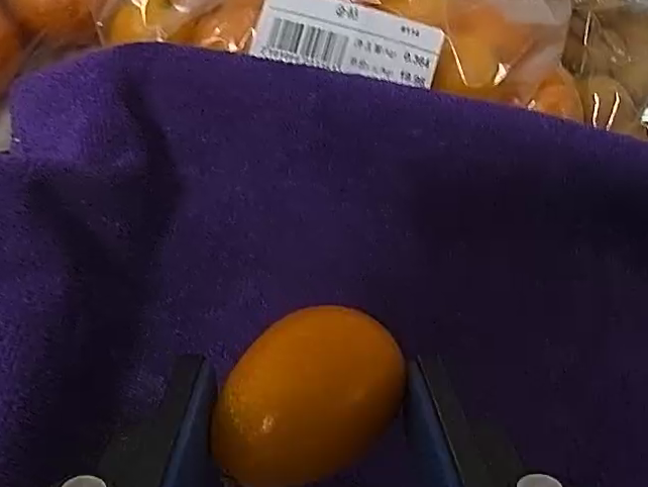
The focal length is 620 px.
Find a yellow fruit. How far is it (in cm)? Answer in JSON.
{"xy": [316, 390], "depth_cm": 10.7}
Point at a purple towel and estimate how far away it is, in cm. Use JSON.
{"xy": [630, 304], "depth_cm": 17.4}
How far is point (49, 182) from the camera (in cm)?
12.4
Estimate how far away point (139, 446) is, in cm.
8.7
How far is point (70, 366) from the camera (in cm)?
12.1
